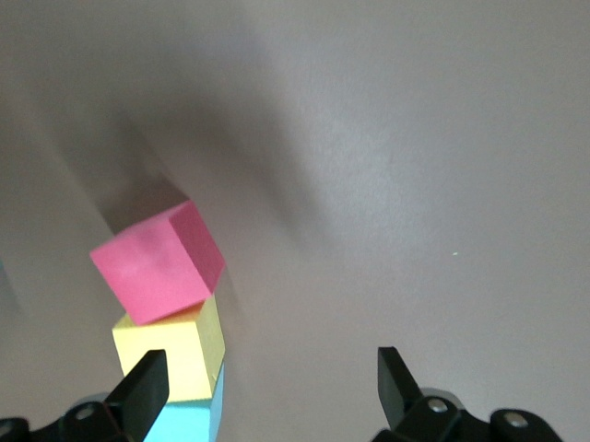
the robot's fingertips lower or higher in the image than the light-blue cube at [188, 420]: Higher
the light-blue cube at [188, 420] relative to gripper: Left by 68 millimetres, down by 96 millimetres, forward by 86 millimetres
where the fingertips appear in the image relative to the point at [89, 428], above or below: Above
